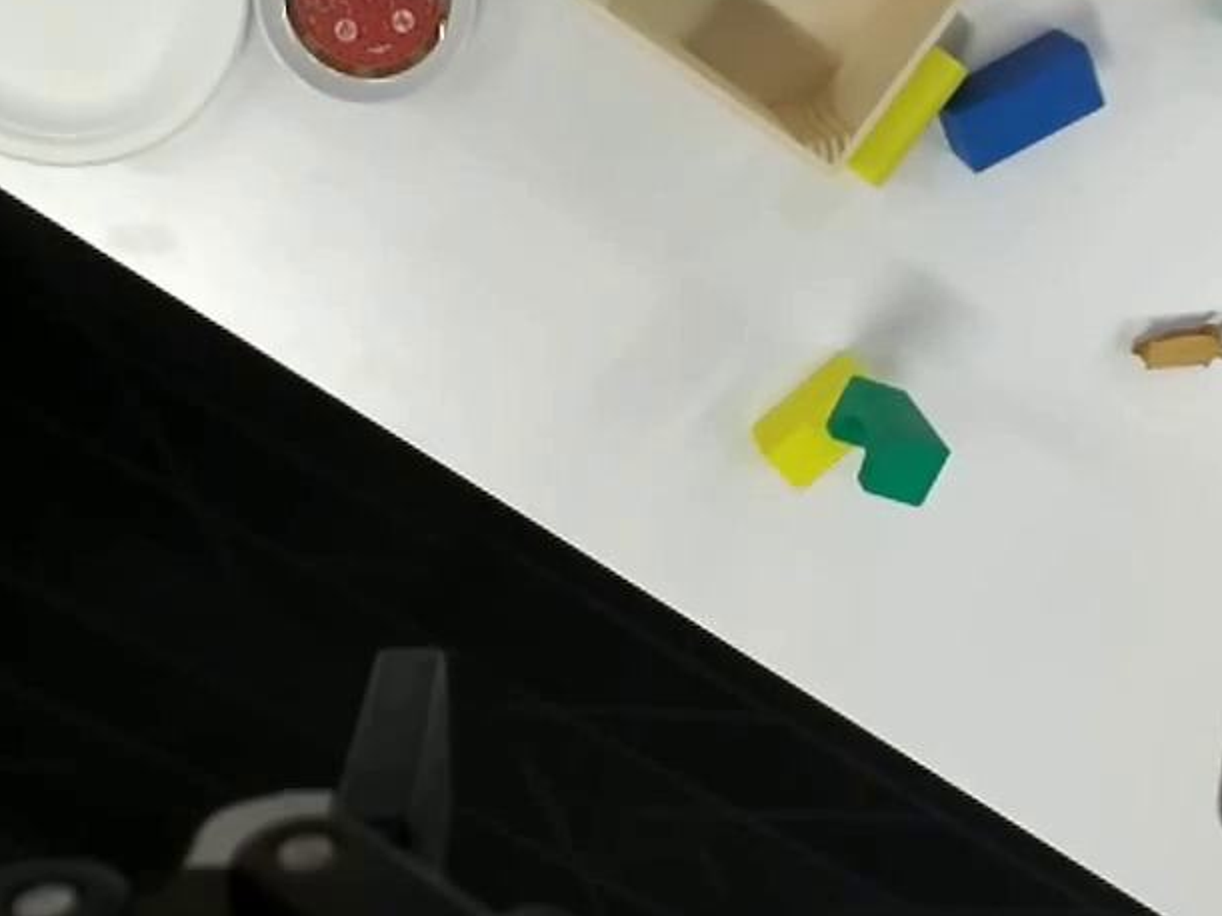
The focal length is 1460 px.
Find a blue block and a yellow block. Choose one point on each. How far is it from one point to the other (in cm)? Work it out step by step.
Blue block: at (1031, 95), depth ≈ 61.0 cm
Yellow block: at (933, 85), depth ≈ 60.6 cm
Difference in the image plane ≈ 4.2 cm
Depth difference = 61.0 - 60.6 = 0.4 cm
Total distance = √(difference in the image plane² + depth difference²) = √(4.2² + 0.4²) = 4.2 cm
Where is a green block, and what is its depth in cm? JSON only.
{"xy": [881, 425], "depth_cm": 63.7}
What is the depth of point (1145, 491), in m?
0.76
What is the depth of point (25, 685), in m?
1.58
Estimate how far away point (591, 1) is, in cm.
53.9
